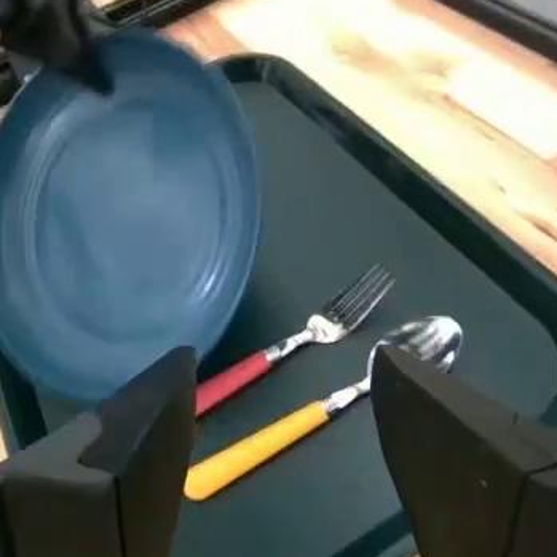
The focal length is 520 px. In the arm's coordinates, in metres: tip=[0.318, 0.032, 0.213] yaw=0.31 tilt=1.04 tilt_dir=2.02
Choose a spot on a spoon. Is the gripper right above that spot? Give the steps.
Spoon: at (430, 335)
Where the gripper would land: (348, 556)
Error right in the picture ≈ 0.066 m
Error up in the picture ≈ 0.117 m
Picture right, in the arm's axes = (cos(yaw), sin(yaw)) = (cos(0.31), sin(0.31)) = (0.952, 0.305)
Picture up, in the arm's axes = (-sin(yaw), cos(yaw)) = (-0.305, 0.952)
Move = error right × picture right + error up × picture up = 0.066 × (0.952, 0.305) + 0.117 × (-0.305, 0.952) = (0.027, 0.132) m
Target = tip + move = (0.318, 0.032) + (0.027, 0.132) = (0.345, 0.164) m
Length of the move = √(0.027² + 0.132²) = 0.135 m
Lined up (within 0.02 m)? 0.135 ≥ 0.02, so no
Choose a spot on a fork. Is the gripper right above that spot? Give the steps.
Fork: at (351, 304)
Where the gripper would land: (348, 556)
Error right in the picture ≈ 0.023 m
Error up in the picture ≈ 0.157 m
Picture right, in the arm's axes = (cos(yaw), sin(yaw)) = (cos(0.31), sin(0.31)) = (0.952, 0.305)
Picture up, in the arm's axes = (-sin(yaw), cos(yaw)) = (-0.305, 0.952)
Move = error right × picture right + error up × picture up = 0.023 × (0.952, 0.305) + 0.157 × (-0.305, 0.952) = (-0.026, 0.156) m
Target = tip + move = (0.318, 0.032) + (-0.026, 0.156) = (0.292, 0.188) m
Length of the move = √((-0.026)² + 0.156²) = 0.158 m
Lined up (within 0.02 m)? 0.158 ≥ 0.02, so no
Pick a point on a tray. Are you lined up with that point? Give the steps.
Tray: at (359, 208)
Where the gripper would land: (348, 556)
Error right in the picture ≈ 0.041 m
Error up in the picture ≈ 0.245 m
Picture right, in the arm's axes = (cos(yaw), sin(yaw)) = (cos(0.31), sin(0.31)) = (0.952, 0.305)
Picture up, in the arm's axes = (-sin(yaw), cos(yaw)) = (-0.305, 0.952)
Move = error right × picture right + error up × picture up = 0.041 × (0.952, 0.305) + 0.245 × (-0.305, 0.952) = (-0.036, 0.246) m
Target = tip + move = (0.318, 0.032) + (-0.036, 0.246) = (0.282, 0.278) m
Length of the move = √((-0.036)² + 0.246²) = 0.249 m
Lined up (within 0.02 m)? 0.249 ≥ 0.02, so no
